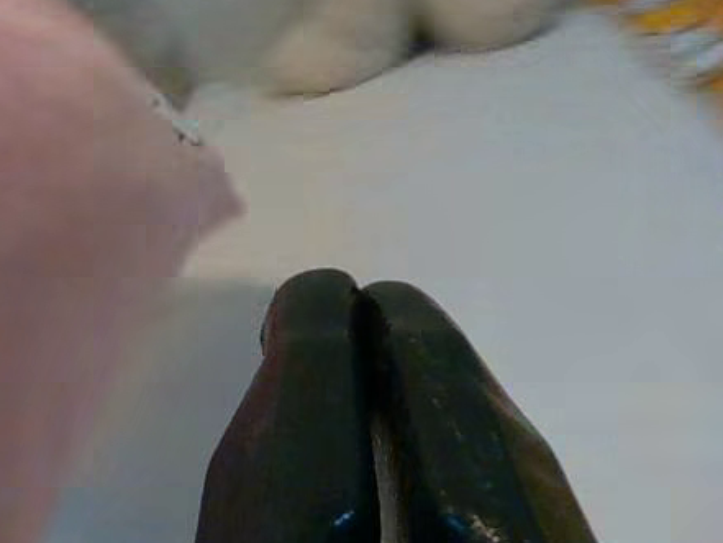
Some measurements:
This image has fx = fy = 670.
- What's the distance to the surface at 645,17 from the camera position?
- About 93.6 cm
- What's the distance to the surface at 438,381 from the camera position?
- About 7.0 cm
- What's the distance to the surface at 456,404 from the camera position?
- About 6.8 cm
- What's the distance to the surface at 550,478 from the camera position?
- About 6.5 cm
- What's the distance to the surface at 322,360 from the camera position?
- About 7.2 cm
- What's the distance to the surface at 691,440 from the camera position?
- About 35.4 cm
